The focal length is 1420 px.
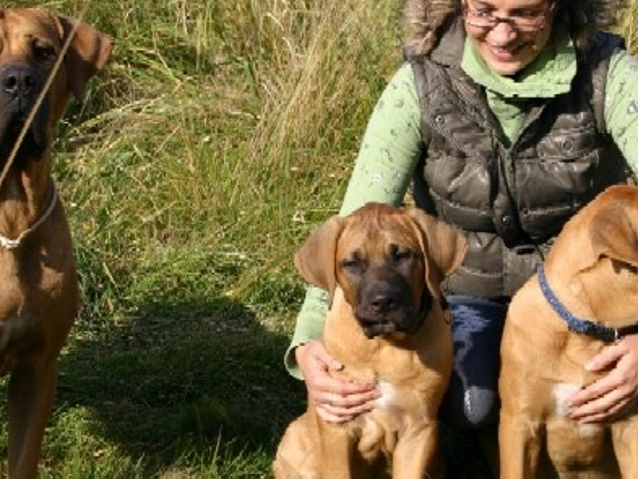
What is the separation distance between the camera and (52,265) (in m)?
3.95

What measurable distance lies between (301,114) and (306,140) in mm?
127

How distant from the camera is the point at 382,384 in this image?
412cm

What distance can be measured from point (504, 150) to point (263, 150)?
2454 mm

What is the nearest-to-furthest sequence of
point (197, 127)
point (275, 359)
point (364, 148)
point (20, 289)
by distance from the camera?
point (20, 289)
point (364, 148)
point (275, 359)
point (197, 127)

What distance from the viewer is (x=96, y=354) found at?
562 cm

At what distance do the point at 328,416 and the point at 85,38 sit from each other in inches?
50.9

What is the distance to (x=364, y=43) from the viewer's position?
689 cm

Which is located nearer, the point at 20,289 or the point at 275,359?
the point at 20,289

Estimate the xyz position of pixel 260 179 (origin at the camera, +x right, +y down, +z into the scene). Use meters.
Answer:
(-0.27, -0.28, 6.66)

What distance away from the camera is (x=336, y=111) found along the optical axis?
676 centimetres

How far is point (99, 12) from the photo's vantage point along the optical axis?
7714 millimetres

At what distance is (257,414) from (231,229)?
4.88ft

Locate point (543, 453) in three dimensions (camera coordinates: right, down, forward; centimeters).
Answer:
(66, 64, 423)

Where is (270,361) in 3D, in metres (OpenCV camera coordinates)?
(-0.19, 0.47, 5.46)

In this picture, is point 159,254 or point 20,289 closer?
point 20,289

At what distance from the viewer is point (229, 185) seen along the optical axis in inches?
262

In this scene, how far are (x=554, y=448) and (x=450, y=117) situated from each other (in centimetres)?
106

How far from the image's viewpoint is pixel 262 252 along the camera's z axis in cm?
626

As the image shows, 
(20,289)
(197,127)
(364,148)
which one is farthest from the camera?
(197,127)

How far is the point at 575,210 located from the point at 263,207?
88.2 inches

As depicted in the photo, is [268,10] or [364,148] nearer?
[364,148]

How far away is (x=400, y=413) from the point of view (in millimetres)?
4130
